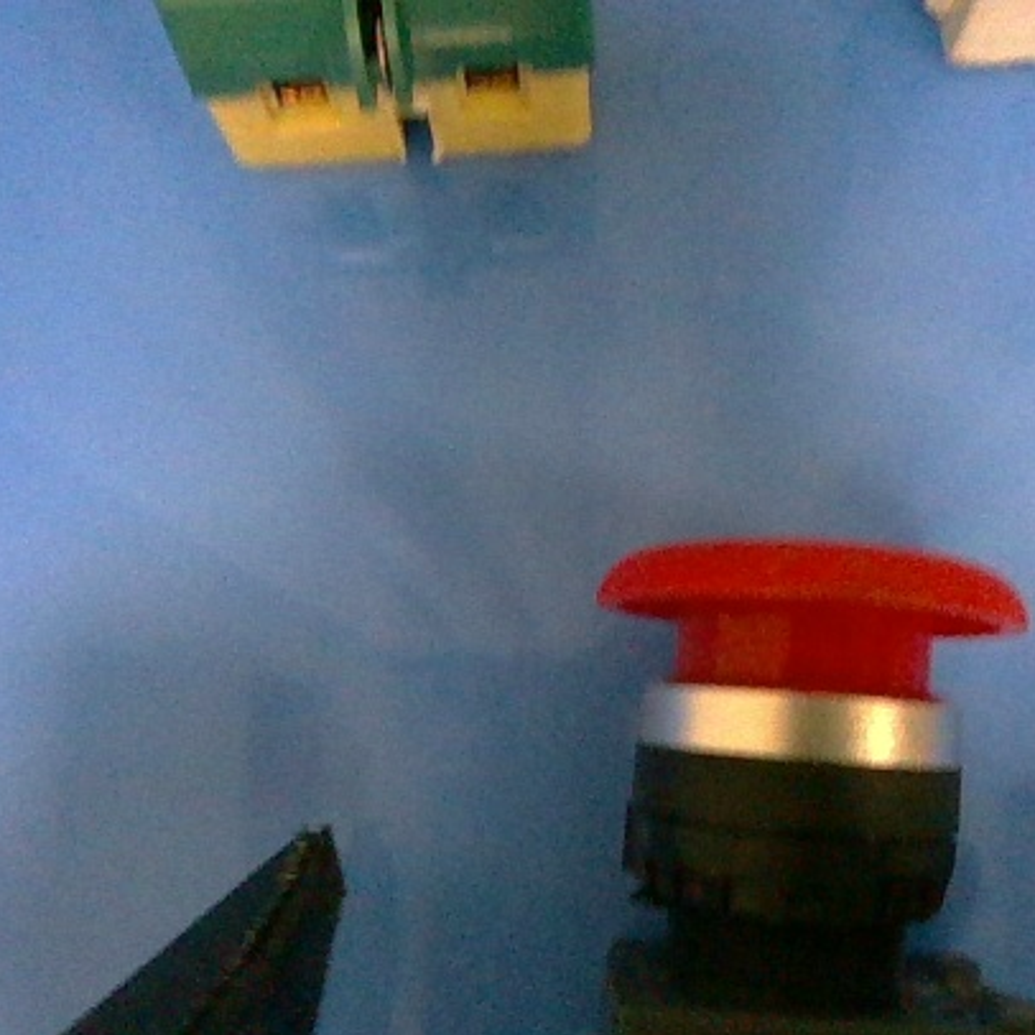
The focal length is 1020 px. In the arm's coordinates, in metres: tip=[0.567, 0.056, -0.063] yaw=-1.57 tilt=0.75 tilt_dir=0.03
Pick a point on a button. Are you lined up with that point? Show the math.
Button: pixel (814, 592)
Spot straight below the gripper: (674, 841)
Error right in the image ≈ 0.010 m
Error up in the image ≈ 0.019 m
Image right, in the arm's axes = (cos(yaw), sin(yaw)) = (cos(-1.57), sin(-1.57)) = (0.001, -1.000)
Image up, in the arm's axes = (-sin(yaw), cos(yaw)) = (1.000, 0.001)
Move = error right · image right + error up · image up = 0.010 · (0.001, -1.000) + 0.019 · (1.000, 0.001) = (0.019, -0.010) m
New position = tip + move = (0.567, 0.056) + (0.019, -0.010) = (0.586, 0.046) m
Length of the move = √(0.019² + (-0.010)²) = 0.021 m
Lined up (within 0.02 m)? 0.021 ≥ 0.02, so no
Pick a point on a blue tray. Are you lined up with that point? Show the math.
Blue tray: pixel (105, 508)
Spot straight below the gripper: (674, 841)
Error right in the image ≈ -0.067 m
Error up in the image ≈ 0.037 m
Image right, in the arm's axes = (cos(yaw), sin(yaw)) = (cos(-1.57), sin(-1.57)) = (0.001, -1.000)
Image up, in the arm's axes = (-sin(yaw), cos(yaw)) = (1.000, 0.001)
Move = error right · image right + error up · image up = -0.067 · (0.001, -1.000) + 0.037 · (1.000, 0.001) = (0.037, 0.067) m
New position = tip + move = (0.567, 0.056) + (0.037, 0.067) = (0.604, 0.123) m
Length of the move = √(0.037² + 0.067²) = 0.077 m
Lined up (within 0.02 m)? 0.077 ≥ 0.02, so no
